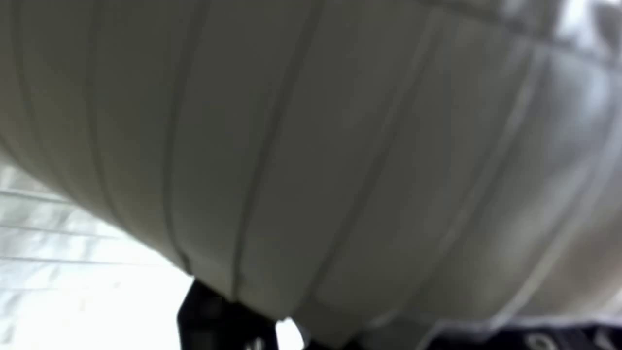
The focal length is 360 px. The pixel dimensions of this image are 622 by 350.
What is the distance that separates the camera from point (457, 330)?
8.2 cm

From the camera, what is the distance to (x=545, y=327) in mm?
74
